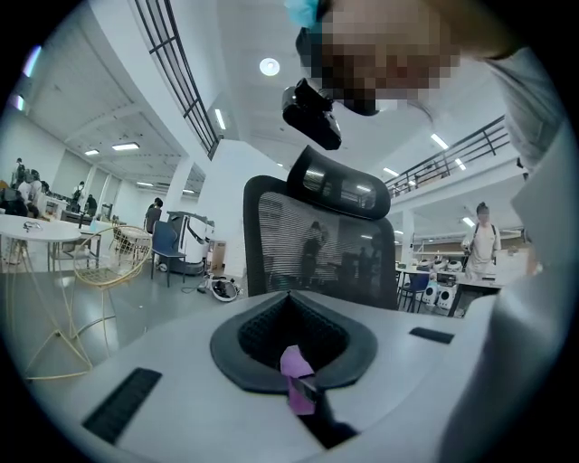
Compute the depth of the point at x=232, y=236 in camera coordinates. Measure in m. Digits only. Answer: 3.07
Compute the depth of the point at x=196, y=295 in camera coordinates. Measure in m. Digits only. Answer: 1.37
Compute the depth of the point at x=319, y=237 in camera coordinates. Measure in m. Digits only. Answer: 0.34
